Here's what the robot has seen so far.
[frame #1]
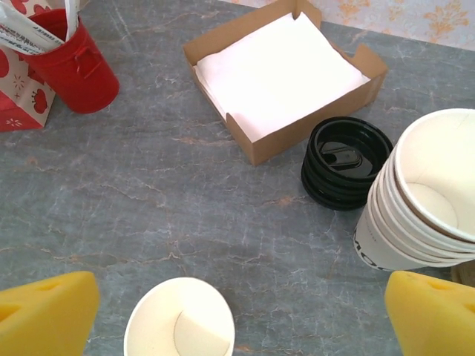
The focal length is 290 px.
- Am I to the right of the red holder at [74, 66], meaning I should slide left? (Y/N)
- Y
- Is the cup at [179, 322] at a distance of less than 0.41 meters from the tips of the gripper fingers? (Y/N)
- Y
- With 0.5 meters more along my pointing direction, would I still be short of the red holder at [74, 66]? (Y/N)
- N
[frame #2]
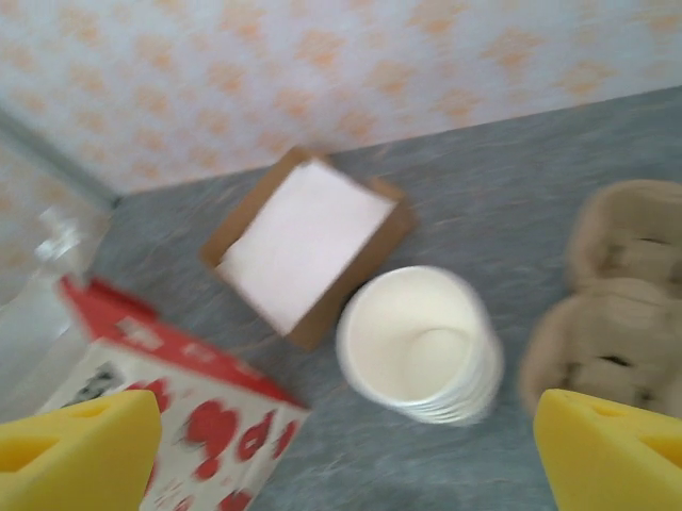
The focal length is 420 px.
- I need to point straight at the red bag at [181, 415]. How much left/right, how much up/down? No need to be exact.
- You'd go 0.12 meters left and 0.17 meters down.
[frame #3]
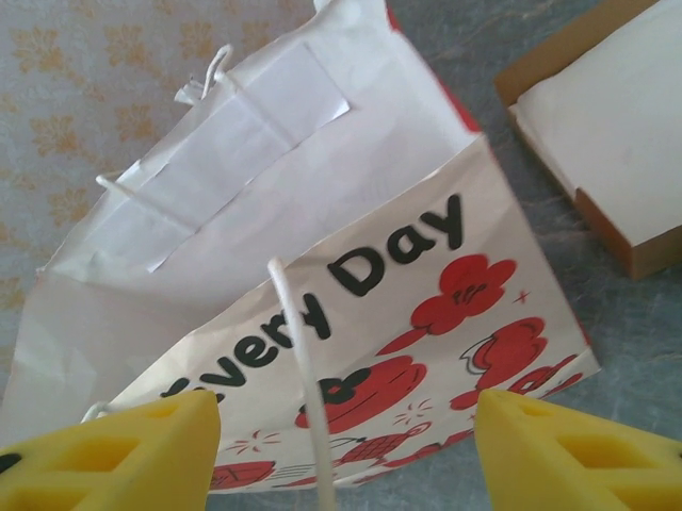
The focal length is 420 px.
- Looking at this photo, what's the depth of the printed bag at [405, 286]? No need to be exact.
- Roughly 0.13 meters.
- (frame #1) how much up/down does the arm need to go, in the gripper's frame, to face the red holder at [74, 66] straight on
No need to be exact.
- Just 0.04 meters up.
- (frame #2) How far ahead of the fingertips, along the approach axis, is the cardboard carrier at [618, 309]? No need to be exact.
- 0.18 meters along the approach axis.
